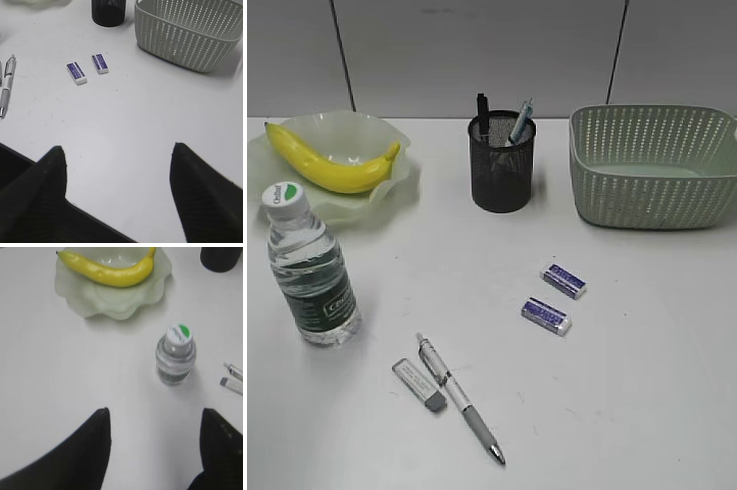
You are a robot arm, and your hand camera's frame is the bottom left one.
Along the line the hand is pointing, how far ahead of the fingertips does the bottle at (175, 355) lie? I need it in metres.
Looks like 0.196 m.

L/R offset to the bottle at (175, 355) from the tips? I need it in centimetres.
2.9 cm to the right.

